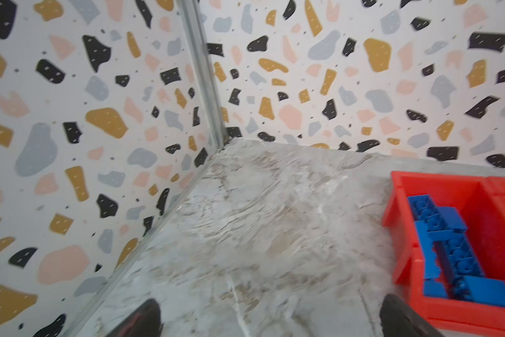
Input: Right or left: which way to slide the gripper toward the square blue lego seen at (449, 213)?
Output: Right.
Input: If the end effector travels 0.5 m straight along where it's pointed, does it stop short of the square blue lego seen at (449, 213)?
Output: No.
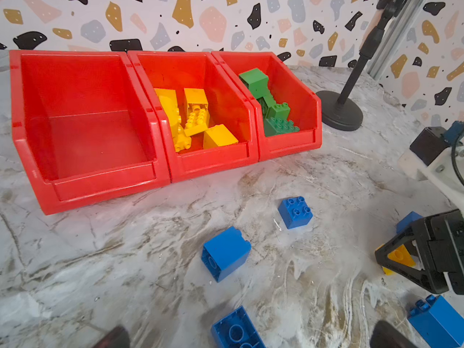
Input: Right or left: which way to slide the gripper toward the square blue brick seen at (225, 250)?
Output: Left.
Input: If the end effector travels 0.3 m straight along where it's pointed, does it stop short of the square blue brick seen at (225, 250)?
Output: No.
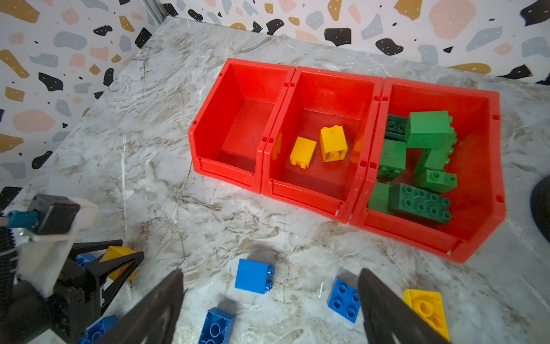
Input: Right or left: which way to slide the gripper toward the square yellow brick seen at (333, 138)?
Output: Right.
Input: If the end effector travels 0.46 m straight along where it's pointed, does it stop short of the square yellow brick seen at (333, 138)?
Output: No.
